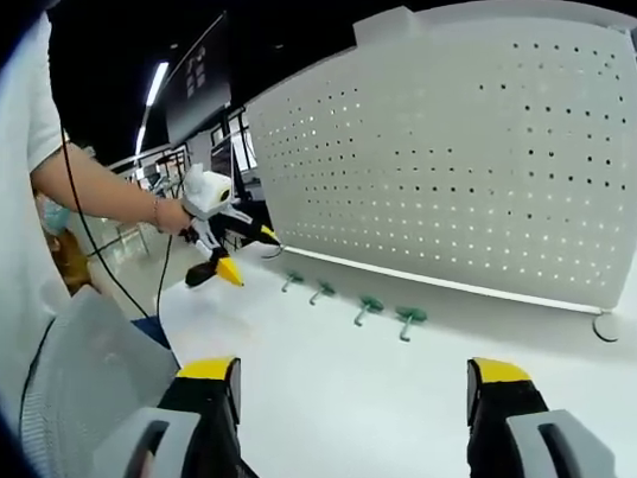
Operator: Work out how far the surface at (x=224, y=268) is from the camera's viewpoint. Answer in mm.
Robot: 357 millimetres
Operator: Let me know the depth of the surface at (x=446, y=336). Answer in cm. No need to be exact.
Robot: 26 centimetres
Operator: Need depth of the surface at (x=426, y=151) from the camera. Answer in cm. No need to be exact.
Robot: 29 centimetres
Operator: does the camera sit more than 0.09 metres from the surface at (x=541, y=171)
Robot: yes
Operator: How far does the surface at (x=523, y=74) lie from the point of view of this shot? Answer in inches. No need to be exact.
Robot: 6 inches
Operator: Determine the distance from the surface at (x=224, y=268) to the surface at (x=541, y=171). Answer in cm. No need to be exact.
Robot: 44 centimetres
